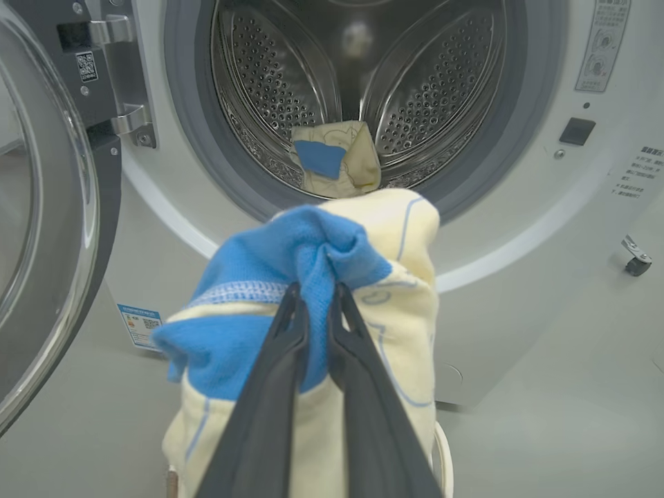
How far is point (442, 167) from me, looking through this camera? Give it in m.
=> 0.38 m.
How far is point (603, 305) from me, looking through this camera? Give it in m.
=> 0.83 m.
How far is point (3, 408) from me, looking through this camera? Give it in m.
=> 0.18 m.
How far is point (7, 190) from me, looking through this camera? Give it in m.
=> 0.22 m.
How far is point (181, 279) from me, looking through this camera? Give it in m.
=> 0.45 m.
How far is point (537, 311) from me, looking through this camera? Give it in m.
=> 0.42 m.
